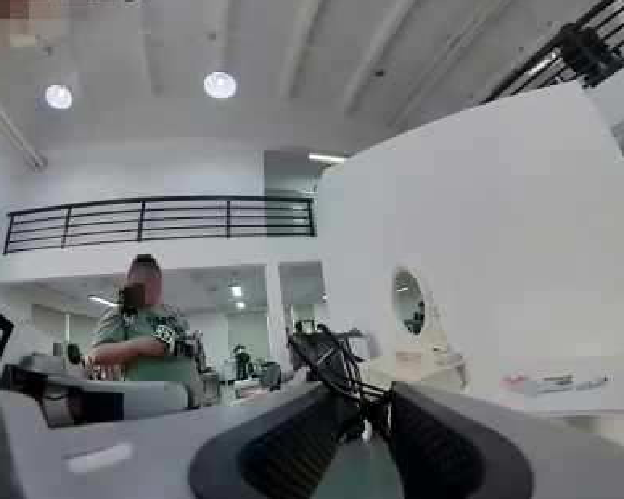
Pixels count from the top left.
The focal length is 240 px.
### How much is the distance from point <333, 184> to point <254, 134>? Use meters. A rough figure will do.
2.43 meters

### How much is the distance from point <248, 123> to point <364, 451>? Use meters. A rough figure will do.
5.69 meters

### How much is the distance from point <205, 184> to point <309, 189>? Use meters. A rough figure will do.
2.12 meters

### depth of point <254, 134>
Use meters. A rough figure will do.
4.86 meters

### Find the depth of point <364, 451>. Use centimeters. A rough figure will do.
163 centimeters

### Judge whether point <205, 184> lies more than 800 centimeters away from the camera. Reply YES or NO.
NO

